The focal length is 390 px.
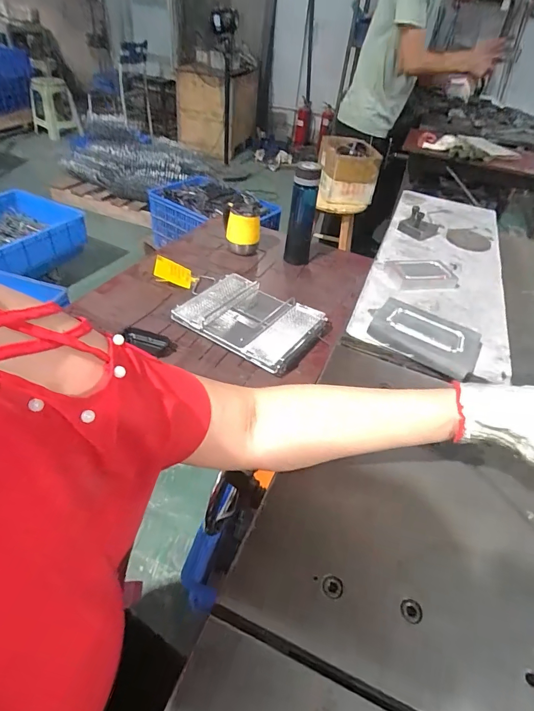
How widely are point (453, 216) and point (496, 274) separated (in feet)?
0.879

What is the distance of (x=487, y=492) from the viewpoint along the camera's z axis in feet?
1.308

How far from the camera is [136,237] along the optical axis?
238.3 cm

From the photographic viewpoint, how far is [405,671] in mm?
286

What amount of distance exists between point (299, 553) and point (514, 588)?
0.620 ft

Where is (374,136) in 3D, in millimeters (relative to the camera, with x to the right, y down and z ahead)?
(561, -1136, 2028)

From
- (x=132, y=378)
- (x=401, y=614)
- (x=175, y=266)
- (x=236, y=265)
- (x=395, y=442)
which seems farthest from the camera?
(x=236, y=265)

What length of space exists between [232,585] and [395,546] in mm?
150

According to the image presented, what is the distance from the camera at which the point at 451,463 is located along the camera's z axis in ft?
1.386

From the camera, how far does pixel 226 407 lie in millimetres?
356

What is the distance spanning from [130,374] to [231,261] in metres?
1.031

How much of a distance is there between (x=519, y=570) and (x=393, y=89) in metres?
1.945

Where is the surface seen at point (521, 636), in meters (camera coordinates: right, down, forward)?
(0.202, 0.223, 0.310)

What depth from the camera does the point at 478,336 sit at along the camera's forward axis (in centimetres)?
55.9

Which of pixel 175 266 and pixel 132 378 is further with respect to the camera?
pixel 175 266

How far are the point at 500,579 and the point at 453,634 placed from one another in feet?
0.235

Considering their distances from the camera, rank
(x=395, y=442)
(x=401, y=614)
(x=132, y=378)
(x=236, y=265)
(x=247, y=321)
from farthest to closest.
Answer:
(x=236, y=265)
(x=247, y=321)
(x=395, y=442)
(x=401, y=614)
(x=132, y=378)

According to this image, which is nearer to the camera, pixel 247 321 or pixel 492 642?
pixel 492 642

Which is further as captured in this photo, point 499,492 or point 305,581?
point 499,492

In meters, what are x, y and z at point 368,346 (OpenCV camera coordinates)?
(0.148, -0.014, 0.567)

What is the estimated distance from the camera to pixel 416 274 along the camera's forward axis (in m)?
0.696

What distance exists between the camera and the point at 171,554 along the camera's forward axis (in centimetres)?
110.5

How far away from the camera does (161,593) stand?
3.439ft
